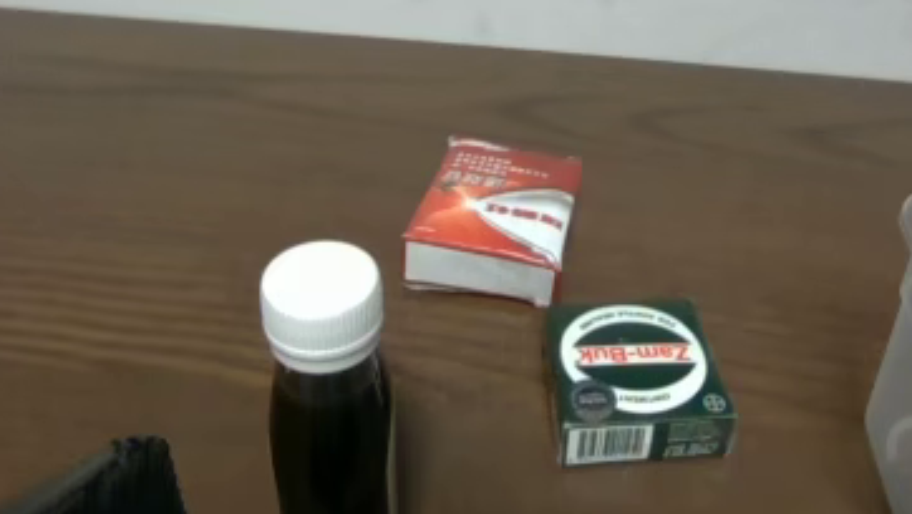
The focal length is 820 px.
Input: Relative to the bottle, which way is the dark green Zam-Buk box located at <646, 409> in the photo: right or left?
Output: right
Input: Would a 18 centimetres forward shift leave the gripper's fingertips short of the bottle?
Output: no
